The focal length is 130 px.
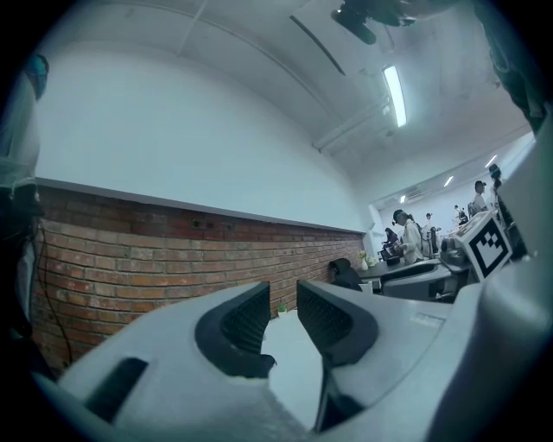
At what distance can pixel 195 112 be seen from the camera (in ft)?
2.10

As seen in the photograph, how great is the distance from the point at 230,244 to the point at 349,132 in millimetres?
2244

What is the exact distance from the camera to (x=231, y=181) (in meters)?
0.70

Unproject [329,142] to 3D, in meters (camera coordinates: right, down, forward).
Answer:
(0.805, -1.239, 1.878)

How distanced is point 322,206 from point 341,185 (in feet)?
4.04

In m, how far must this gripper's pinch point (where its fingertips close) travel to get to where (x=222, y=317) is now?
0.07

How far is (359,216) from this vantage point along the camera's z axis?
2.58 metres

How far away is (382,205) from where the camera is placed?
4.69m

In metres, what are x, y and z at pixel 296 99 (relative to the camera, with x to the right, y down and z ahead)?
(0.232, -1.663, 1.437)

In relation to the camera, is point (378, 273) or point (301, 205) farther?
point (378, 273)

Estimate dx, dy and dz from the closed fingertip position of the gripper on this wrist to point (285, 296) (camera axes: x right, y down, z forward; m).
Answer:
(0.032, 0.521, 0.768)

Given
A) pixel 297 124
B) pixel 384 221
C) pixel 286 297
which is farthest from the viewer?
pixel 384 221

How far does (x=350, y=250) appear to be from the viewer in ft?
6.54

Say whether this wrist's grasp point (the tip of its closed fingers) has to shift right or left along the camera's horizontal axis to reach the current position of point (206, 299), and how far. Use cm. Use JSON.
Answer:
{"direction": "left", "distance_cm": 5.4}

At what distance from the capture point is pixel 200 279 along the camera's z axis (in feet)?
1.86

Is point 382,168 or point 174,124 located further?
point 382,168

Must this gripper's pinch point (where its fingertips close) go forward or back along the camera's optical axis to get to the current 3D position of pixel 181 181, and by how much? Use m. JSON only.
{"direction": "forward", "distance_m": 0.403}

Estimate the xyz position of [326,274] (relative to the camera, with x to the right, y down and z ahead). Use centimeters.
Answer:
(50.0, 60.2, 131.4)

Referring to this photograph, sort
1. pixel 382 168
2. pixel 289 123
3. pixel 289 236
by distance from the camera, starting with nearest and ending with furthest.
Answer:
pixel 289 236, pixel 289 123, pixel 382 168

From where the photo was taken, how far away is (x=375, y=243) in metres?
2.78

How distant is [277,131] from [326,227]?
1.19 metres

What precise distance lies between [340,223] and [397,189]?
2.10 m

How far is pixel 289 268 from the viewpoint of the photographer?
99.6 centimetres

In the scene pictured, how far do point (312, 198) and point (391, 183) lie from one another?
2.57 m

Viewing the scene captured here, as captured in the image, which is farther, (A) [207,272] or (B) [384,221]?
(B) [384,221]

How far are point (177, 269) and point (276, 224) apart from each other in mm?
743

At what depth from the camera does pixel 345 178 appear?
2.71m
